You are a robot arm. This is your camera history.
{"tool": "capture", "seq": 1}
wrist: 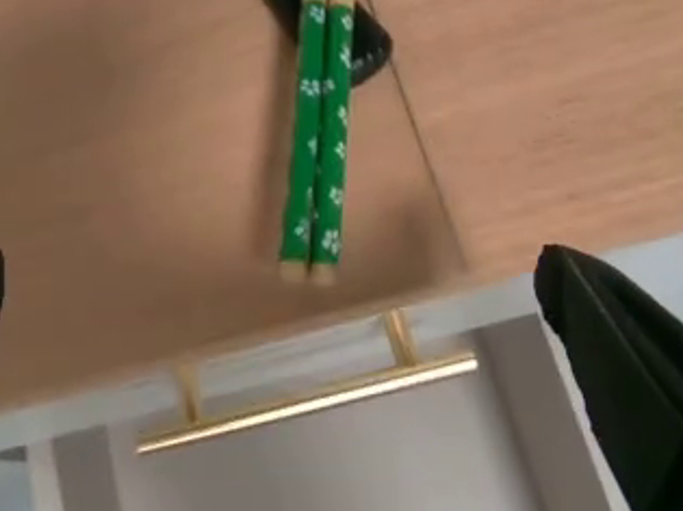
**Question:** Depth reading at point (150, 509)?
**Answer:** 551 mm

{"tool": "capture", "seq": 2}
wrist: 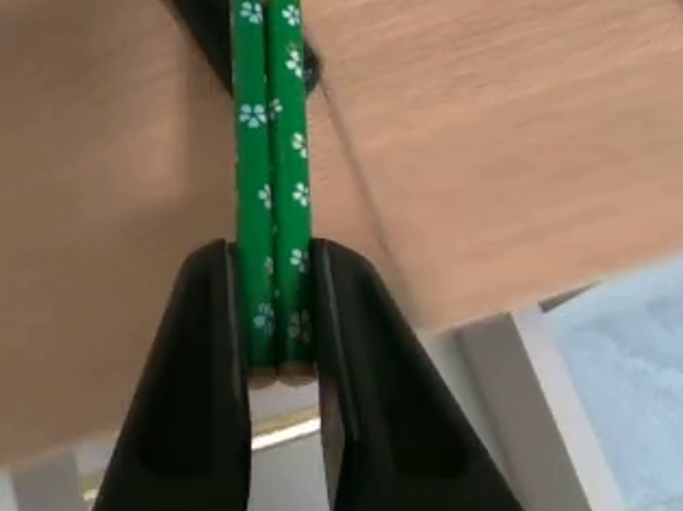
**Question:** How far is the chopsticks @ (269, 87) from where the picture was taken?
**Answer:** 155 mm

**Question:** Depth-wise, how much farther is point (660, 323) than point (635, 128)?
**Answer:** 831 mm

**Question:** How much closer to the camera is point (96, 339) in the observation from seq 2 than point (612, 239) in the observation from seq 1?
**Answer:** 36 mm

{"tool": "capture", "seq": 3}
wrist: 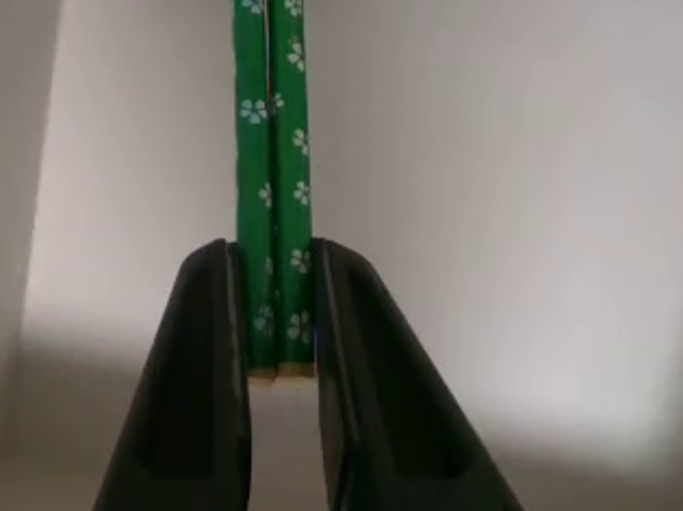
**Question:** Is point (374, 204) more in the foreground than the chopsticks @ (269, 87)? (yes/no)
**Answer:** no

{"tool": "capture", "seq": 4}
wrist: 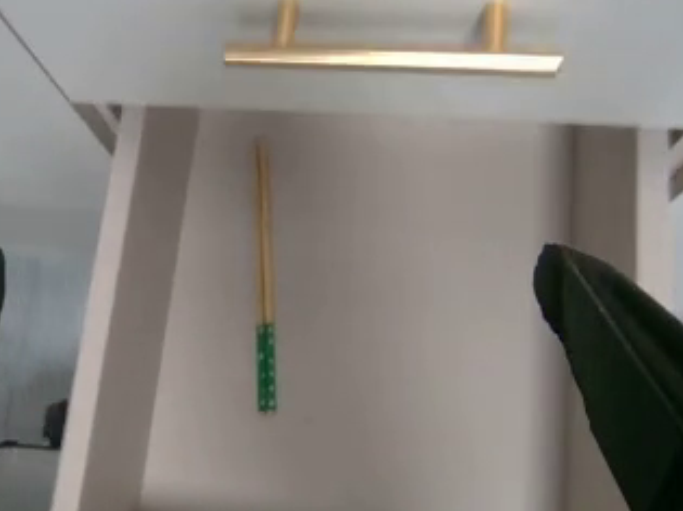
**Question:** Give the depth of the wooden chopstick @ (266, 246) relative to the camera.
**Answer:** 622 mm

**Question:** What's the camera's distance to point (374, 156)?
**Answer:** 642 mm

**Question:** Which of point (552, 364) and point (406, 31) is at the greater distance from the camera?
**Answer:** point (552, 364)

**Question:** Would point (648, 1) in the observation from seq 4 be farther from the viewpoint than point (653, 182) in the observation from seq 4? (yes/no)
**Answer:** no

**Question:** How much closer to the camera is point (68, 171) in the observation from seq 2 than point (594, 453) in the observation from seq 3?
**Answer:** 159 mm

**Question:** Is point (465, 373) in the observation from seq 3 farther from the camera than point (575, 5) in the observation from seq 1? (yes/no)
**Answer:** yes

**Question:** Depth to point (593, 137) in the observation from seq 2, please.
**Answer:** 201 mm

